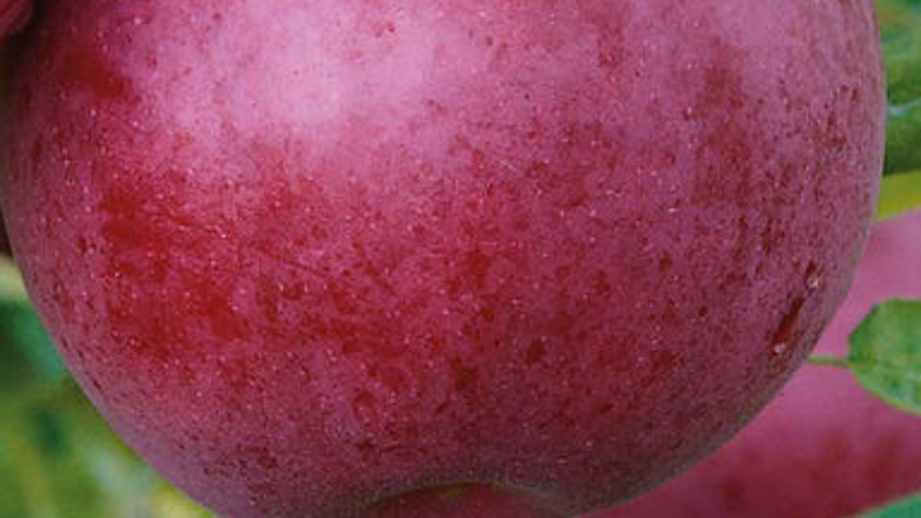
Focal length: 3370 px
Question: camera to the background apple at (x=442, y=130) distance pls
(1) 9.6 centimeters
(2) 48.8 centimeters
(3) 16.5 centimeters
(4) 28.4 centimeters
Answer: (4)

Question: How far does the camera sit from the point at (x=576, y=226)?
(1) 13.0 centimeters
(2) 5.9 centimeters
(3) 28.6 centimeters
(4) 62.9 centimeters
Answer: (3)

Question: Guess how far the point at (x=193, y=269) is from the lens.
(1) 51.5 centimeters
(2) 29.3 centimeters
Answer: (2)

Question: How far off is the point at (x=169, y=61) from whoever took this picture?
(1) 11.6 centimeters
(2) 29.4 centimeters
(3) 18.5 centimeters
Answer: (2)

Question: Now find how far the point at (x=169, y=61) is from the background apple at (x=442, y=130). (in cm)
Answer: 2.6 centimeters.

